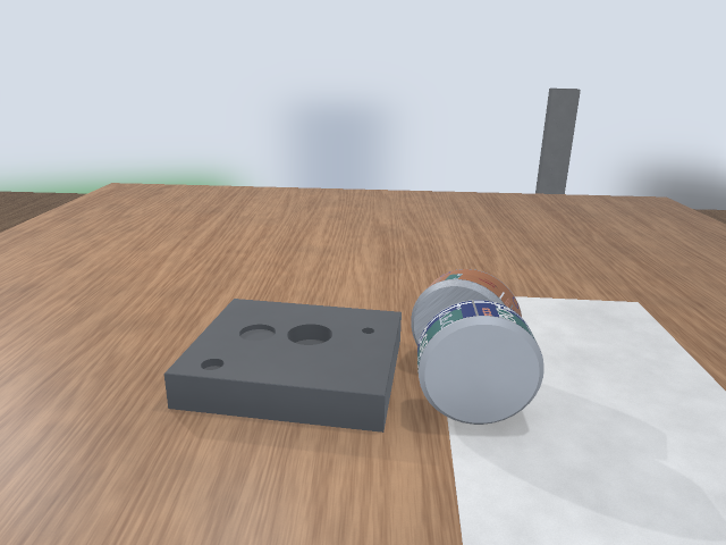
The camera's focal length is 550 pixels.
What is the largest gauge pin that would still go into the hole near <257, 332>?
3.0cm
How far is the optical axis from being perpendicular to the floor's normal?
21 deg
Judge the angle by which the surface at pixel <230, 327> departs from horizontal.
0 deg
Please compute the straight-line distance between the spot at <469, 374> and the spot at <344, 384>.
8.6cm
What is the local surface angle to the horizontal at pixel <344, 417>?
90 deg
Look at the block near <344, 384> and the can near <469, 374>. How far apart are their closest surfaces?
2.0cm
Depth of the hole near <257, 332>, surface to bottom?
0.5cm
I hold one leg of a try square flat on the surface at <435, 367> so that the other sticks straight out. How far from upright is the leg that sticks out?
90 deg
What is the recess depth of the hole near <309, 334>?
1.5cm
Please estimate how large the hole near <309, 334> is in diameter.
3.7cm
